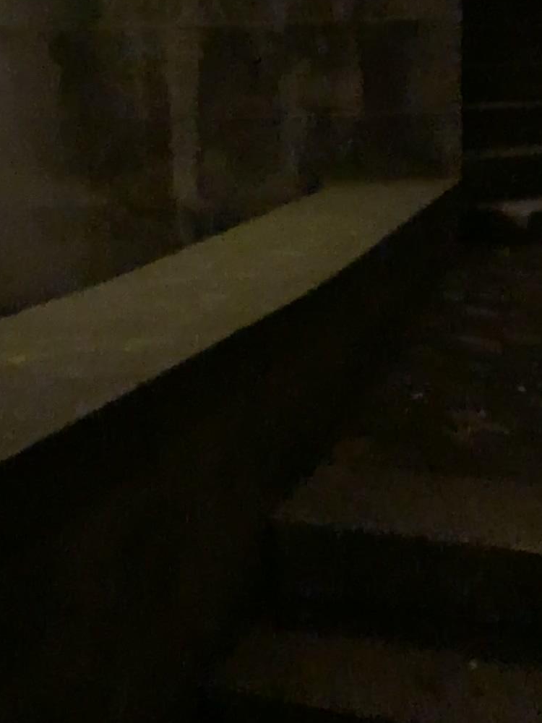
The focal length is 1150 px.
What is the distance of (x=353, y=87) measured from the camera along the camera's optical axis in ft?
14.7

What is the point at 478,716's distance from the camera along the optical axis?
1756 millimetres

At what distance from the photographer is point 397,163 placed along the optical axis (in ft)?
14.9

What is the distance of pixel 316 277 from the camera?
8.06ft

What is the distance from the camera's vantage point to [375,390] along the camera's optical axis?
9.18 ft

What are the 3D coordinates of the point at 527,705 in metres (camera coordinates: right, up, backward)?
(0.39, -0.52, -1.76)

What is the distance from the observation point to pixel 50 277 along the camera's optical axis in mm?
4884

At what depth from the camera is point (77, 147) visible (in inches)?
186

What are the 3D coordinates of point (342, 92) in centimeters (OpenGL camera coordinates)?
(28, 106, -450)

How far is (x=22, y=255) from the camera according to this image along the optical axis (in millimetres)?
4864

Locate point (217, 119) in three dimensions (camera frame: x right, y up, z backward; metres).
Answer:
(-0.21, 0.97, -4.62)

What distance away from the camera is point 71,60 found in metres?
4.64
